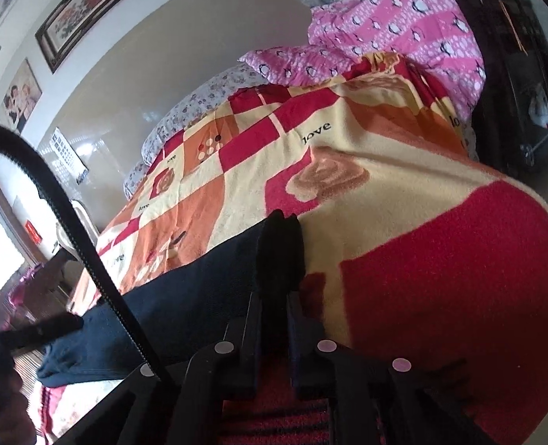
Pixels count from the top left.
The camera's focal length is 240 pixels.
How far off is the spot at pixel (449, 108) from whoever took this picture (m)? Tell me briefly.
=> The depth is 0.386 meters.
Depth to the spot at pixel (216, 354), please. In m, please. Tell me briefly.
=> 0.070 meters, roughly.
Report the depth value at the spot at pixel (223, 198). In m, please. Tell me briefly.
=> Around 0.397 meters.
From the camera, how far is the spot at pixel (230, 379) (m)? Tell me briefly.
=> Around 0.063 meters.
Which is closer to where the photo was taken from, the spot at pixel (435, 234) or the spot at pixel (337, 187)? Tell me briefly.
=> That's the spot at pixel (435, 234).
